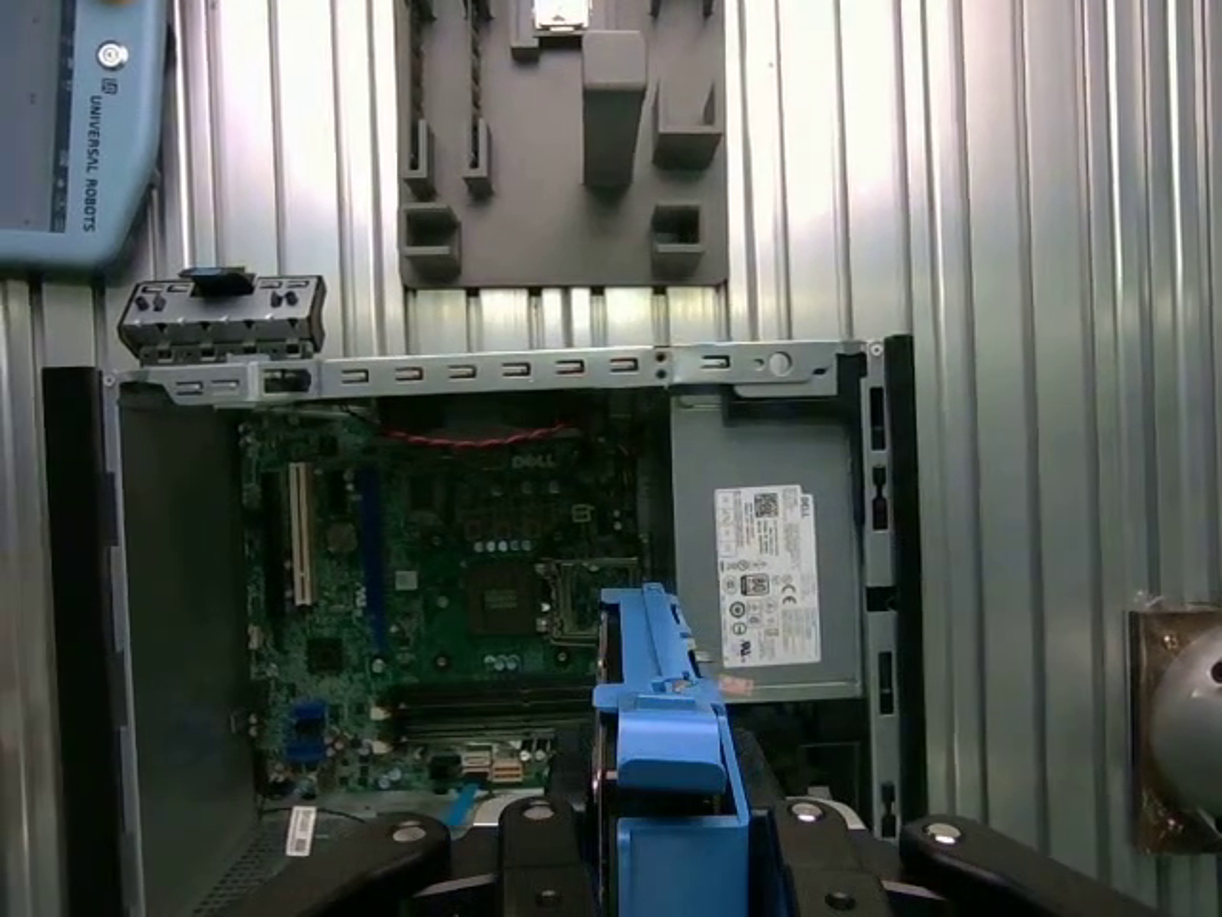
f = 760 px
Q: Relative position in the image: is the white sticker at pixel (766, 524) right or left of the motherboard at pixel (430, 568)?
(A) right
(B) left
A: (A) right
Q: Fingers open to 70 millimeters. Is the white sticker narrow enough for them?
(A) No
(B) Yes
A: (B) Yes
